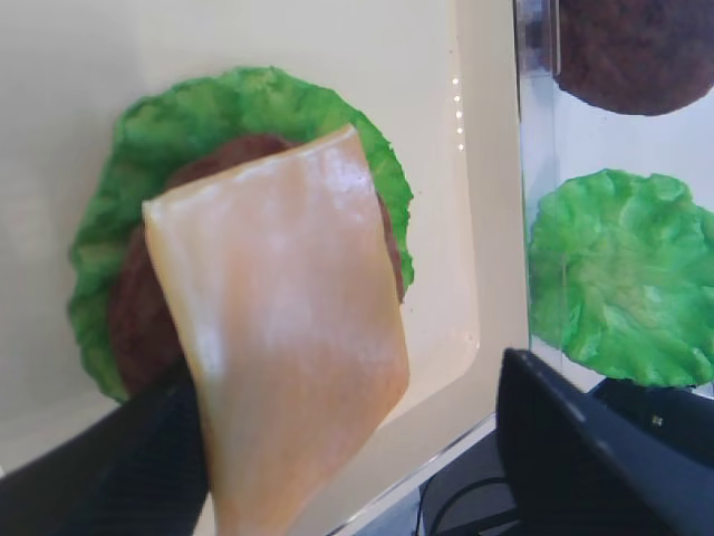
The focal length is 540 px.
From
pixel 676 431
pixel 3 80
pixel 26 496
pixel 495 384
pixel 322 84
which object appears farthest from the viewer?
pixel 676 431

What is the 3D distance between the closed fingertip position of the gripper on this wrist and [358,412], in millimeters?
29

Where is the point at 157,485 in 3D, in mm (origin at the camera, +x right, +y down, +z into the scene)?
(-31, 38, 86)

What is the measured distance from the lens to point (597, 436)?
3.20 inches

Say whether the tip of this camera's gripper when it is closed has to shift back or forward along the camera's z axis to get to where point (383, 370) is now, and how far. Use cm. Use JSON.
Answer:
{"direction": "forward", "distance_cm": 3.3}

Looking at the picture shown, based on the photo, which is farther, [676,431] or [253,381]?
[676,431]

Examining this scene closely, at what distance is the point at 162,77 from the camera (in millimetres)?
168

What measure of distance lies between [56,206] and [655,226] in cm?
25.4

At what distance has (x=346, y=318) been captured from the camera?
142mm

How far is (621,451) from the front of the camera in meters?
0.077

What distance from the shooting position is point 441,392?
10.74 inches

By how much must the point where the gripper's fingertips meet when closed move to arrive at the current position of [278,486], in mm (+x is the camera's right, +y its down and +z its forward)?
(-18, 24, -3)

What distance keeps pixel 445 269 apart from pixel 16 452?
18.2cm

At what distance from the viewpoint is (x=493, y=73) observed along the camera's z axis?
0.793 ft

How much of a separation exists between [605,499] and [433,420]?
0.631 ft

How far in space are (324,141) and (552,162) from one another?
20.7cm

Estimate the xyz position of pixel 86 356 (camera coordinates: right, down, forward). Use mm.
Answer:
(-72, 30, 146)

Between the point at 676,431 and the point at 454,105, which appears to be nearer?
the point at 454,105

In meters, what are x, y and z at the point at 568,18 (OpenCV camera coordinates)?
(0.100, -0.107, 0.262)

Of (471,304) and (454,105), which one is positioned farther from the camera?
(471,304)

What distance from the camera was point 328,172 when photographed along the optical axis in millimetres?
144

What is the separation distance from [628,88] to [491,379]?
15.3 cm

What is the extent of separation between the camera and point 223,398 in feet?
0.354

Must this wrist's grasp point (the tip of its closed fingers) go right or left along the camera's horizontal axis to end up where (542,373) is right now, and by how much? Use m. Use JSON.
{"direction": "right", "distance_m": 0.033}

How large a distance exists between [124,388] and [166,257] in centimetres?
6.0

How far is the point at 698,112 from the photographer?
432mm

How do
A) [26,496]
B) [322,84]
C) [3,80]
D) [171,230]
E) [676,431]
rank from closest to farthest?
[26,496] → [171,230] → [3,80] → [322,84] → [676,431]
